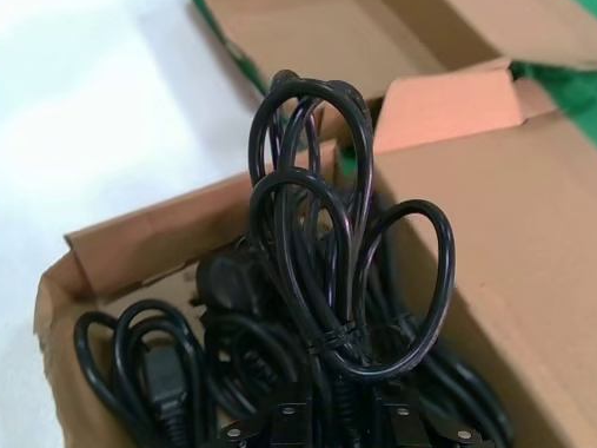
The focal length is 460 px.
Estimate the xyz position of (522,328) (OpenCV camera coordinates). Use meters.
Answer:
(0.133, 0.062, 0.270)

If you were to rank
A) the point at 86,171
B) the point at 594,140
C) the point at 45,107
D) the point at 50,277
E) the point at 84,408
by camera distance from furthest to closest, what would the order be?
the point at 594,140 > the point at 45,107 > the point at 86,171 > the point at 50,277 > the point at 84,408

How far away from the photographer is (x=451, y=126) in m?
0.354

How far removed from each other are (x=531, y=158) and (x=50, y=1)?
1.503ft

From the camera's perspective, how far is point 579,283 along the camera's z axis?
308 millimetres

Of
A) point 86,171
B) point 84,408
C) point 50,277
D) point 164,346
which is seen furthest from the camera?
point 86,171

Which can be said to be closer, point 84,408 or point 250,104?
point 84,408

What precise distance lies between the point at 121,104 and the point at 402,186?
23.6 cm

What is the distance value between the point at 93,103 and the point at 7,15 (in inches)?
5.54

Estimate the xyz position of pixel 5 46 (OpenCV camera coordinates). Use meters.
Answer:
(-0.254, -0.154, 0.398)

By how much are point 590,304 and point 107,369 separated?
0.991 feet

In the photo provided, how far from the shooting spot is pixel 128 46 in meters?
0.411

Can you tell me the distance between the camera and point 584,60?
0.420 m

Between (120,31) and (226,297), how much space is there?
299 millimetres

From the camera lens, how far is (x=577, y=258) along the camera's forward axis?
321mm

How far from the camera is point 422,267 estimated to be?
28.9 centimetres

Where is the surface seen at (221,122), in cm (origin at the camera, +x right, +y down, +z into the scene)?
(-6.2, -8.3, 37.6)

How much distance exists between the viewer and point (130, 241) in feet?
0.876

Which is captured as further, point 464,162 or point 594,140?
point 594,140

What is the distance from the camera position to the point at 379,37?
1.471 ft

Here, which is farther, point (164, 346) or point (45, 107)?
point (45, 107)

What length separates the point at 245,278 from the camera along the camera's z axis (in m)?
0.260

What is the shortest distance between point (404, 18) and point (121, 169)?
0.316 metres
